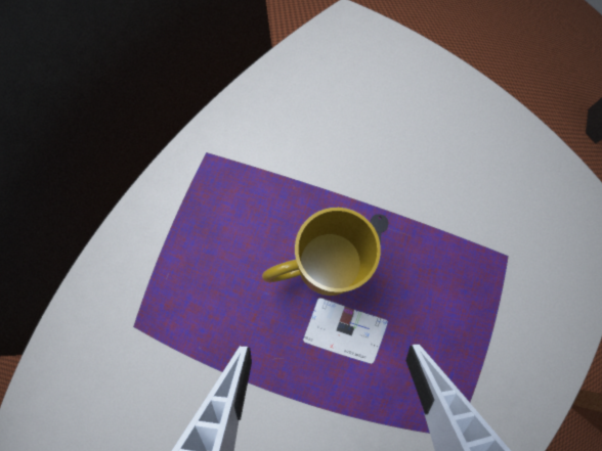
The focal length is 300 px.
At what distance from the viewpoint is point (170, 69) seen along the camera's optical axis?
562mm

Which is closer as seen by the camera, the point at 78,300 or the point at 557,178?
the point at 78,300

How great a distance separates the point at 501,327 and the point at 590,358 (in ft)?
0.735

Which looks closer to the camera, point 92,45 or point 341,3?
point 92,45

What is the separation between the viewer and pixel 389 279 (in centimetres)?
34.3

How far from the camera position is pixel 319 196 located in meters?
0.372

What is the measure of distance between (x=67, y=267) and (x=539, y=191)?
1.035 metres

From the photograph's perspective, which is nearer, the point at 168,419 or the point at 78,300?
the point at 168,419

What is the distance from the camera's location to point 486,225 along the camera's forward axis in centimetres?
36.0

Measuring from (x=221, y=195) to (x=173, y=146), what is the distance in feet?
0.377

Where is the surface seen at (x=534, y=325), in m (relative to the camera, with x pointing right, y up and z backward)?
(0.328, -0.141, -0.320)

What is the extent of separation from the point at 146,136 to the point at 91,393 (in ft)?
1.844

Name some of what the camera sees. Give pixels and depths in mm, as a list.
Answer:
- card (345,330): 328 mm
- mug (332,253): 349 mm
- key (379,224): 358 mm

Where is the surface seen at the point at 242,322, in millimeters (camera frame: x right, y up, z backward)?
(-68, -112, -334)

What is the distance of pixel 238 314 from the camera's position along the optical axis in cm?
33.6

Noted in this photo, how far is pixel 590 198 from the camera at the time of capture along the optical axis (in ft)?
1.202

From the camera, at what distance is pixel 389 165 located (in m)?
0.384

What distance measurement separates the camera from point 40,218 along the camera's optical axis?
1.565 feet
